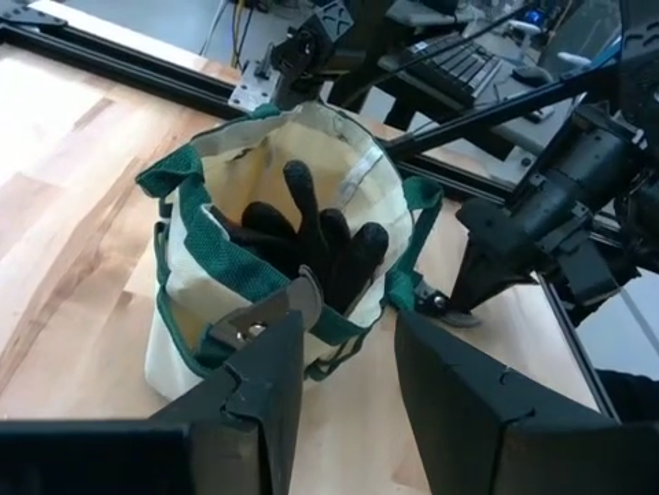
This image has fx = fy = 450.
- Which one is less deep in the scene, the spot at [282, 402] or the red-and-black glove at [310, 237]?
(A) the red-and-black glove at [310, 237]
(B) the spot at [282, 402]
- B
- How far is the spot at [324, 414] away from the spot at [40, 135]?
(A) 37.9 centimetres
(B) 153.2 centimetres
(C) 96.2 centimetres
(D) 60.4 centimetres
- A
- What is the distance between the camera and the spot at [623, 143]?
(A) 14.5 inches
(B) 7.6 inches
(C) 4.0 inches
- A
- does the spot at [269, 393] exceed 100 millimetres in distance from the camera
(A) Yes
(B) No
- B
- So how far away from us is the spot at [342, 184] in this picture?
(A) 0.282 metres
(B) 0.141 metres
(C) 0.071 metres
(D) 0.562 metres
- A
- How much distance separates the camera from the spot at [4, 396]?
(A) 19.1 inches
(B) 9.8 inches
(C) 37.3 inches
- B
